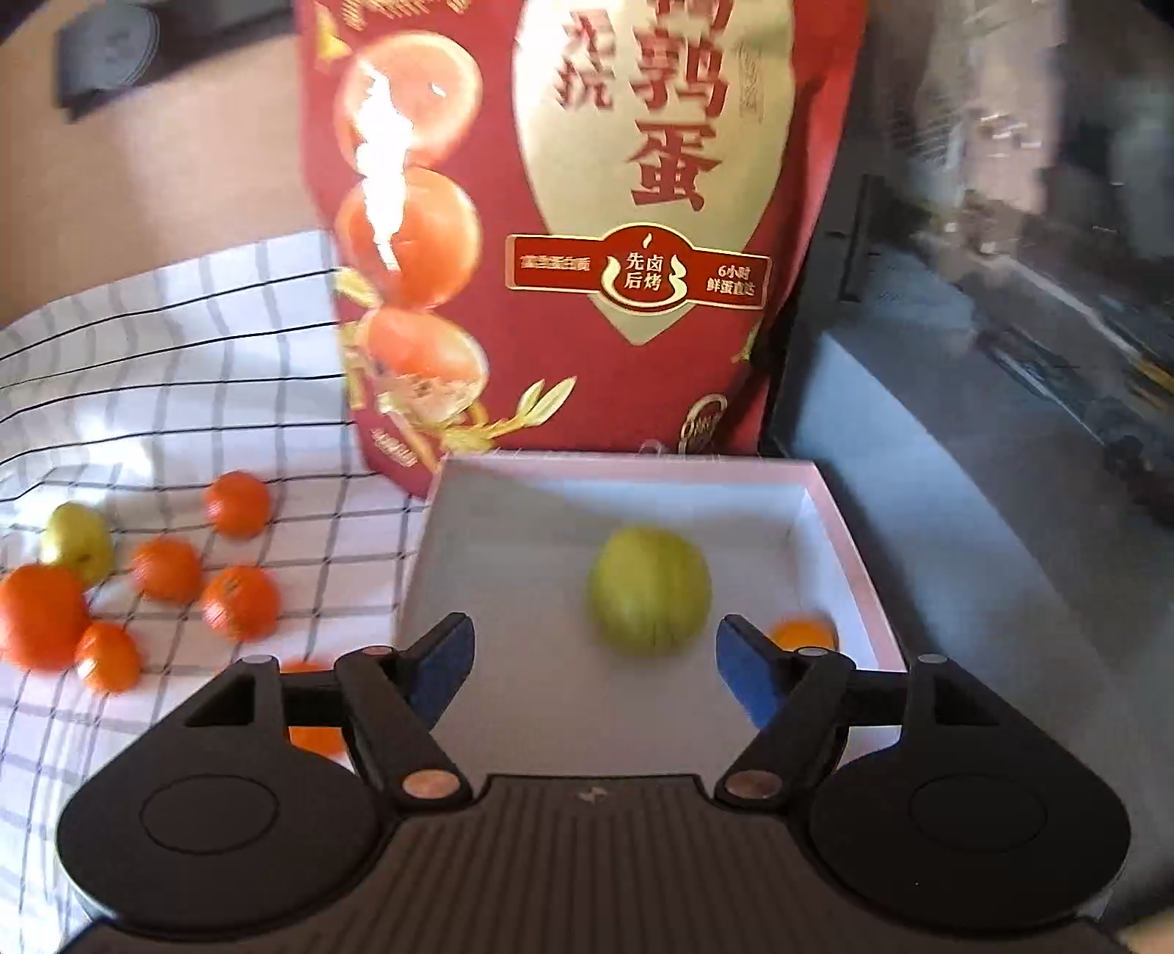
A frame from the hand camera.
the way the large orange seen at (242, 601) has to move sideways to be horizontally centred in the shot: right.
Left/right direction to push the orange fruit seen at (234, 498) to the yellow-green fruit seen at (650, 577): right.
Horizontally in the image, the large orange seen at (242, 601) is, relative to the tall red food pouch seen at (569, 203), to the left.
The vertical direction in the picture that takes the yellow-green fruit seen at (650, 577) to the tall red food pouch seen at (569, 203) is up.
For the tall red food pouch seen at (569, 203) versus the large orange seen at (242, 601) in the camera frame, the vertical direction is up.
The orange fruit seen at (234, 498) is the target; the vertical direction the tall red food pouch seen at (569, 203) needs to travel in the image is down.
